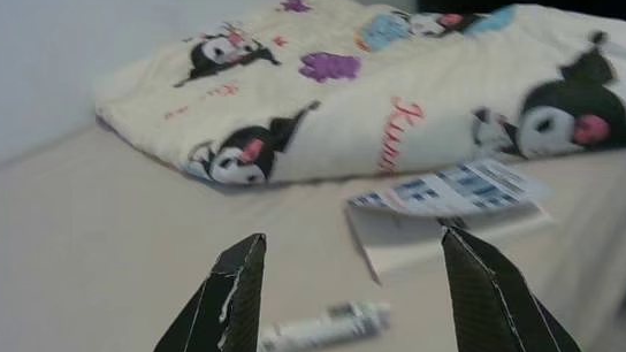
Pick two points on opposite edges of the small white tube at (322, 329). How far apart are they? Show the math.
Real size ~ 2.7 cm
Opposite edges: (319, 316), (327, 346)
Size in the image = sqrt((327 - 319)**2 + (346 - 316)**2) = 31 px
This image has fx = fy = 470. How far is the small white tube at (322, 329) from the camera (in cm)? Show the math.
Depth = focal length * real size / size in the image = 470 * 2.7 / 31 = 40.9 cm
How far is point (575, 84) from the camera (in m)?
0.575
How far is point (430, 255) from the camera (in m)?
0.484
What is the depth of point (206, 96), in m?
0.853
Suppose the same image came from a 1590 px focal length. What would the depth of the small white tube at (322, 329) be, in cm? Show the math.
Depth = focal length * real size / size in the image = 1590 * 2.7 / 31 = 138.5 cm
